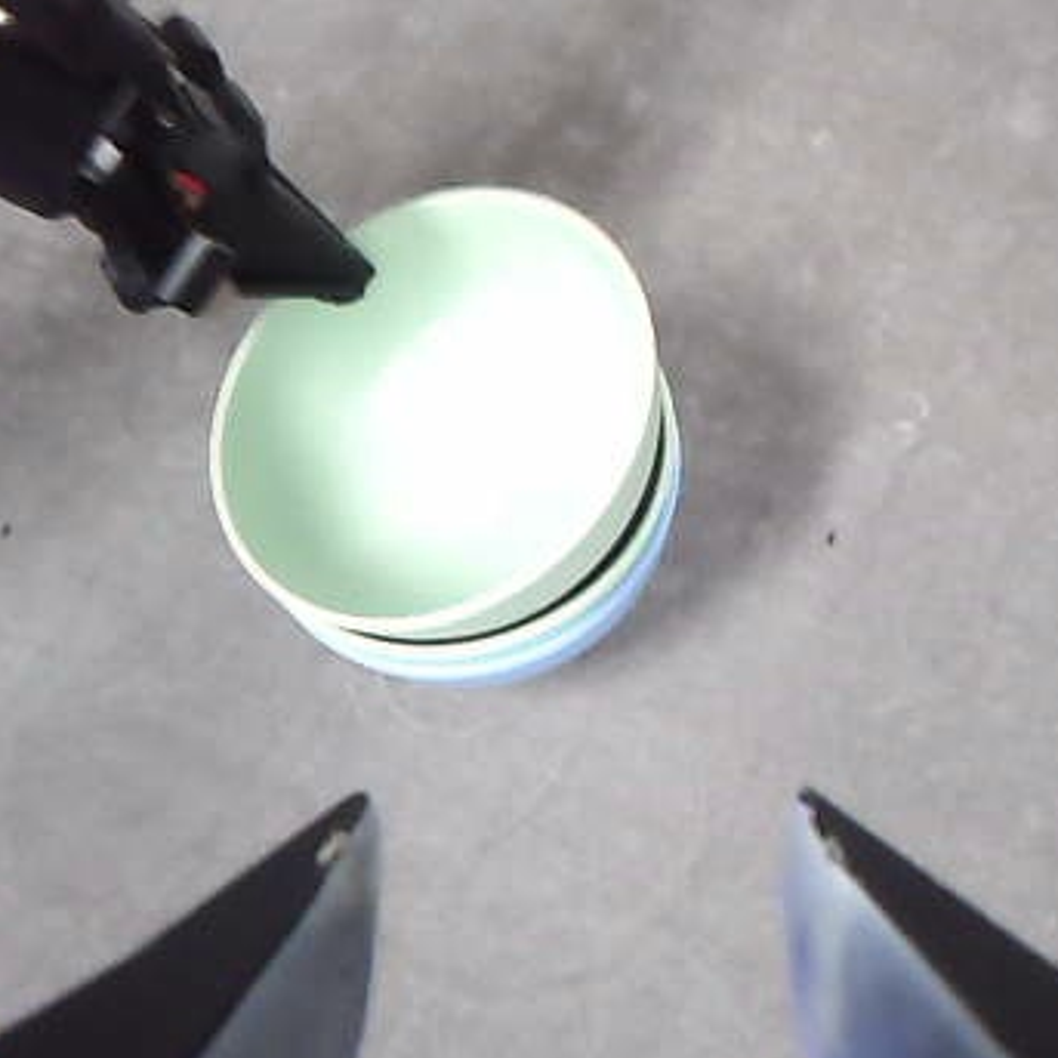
The width across the top green bowl at pixel (433,442) works out to 13 centimetres.
